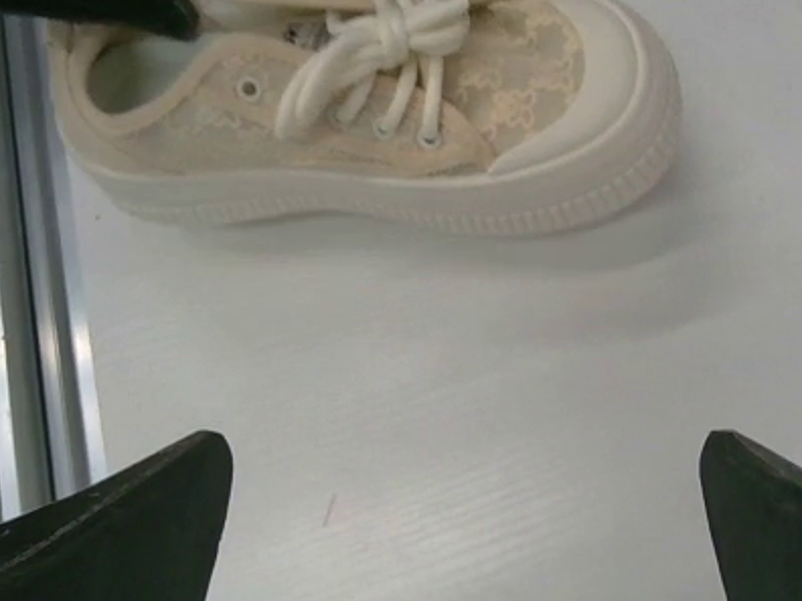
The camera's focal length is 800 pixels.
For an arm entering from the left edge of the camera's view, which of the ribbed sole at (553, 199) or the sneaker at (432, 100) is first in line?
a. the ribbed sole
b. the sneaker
b.
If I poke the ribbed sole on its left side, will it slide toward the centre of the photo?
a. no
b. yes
a.
